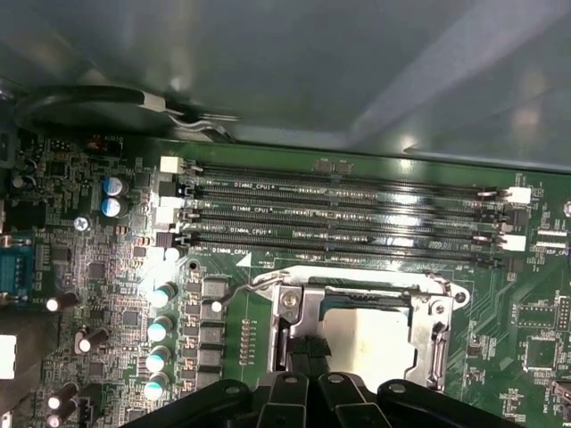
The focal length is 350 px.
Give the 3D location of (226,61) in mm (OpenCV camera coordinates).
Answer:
(-15, -39, 86)

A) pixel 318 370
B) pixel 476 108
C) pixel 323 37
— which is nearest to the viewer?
pixel 323 37

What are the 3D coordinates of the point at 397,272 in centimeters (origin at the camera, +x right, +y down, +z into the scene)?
(5.3, 2.6, 16.7)

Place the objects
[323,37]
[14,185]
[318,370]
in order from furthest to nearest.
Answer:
[14,185] → [318,370] → [323,37]

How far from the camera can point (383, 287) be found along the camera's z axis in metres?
0.166

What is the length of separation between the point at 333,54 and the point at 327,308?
0.113 metres

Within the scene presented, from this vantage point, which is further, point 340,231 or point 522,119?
point 340,231

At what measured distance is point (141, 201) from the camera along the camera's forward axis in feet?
0.524

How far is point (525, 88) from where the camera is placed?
0.250ft

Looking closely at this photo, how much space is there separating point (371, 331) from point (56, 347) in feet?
0.472

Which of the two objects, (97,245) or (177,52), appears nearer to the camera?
(177,52)

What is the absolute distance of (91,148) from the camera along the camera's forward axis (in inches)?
5.58

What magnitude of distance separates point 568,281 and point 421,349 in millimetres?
84

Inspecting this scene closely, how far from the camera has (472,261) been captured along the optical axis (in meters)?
0.168

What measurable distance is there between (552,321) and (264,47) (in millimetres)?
191

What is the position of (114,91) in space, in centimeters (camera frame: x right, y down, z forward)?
(-5.1, -3.8, 10.4)

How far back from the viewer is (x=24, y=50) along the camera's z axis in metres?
0.084

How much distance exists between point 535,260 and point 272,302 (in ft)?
0.430

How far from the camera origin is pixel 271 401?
95 mm

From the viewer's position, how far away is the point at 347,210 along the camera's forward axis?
0.537 ft

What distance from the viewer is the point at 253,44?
0.249ft

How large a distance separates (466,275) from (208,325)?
125 mm

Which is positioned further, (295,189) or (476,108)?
(295,189)
